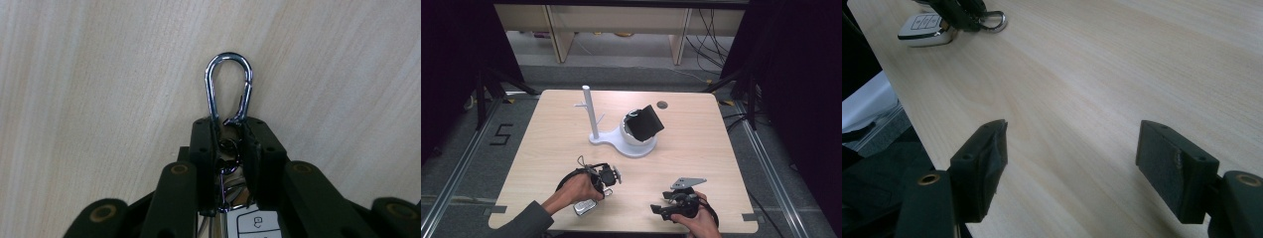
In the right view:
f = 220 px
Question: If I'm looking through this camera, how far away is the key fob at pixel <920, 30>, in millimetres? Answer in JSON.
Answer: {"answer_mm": 218}

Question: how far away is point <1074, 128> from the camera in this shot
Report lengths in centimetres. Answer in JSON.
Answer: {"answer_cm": 14.1}

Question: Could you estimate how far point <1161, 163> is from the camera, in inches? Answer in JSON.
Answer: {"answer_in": 3.1}

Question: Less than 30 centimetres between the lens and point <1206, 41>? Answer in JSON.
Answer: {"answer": true}

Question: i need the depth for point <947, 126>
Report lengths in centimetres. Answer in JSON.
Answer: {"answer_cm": 17.4}

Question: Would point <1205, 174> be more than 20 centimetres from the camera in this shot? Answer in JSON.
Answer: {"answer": false}

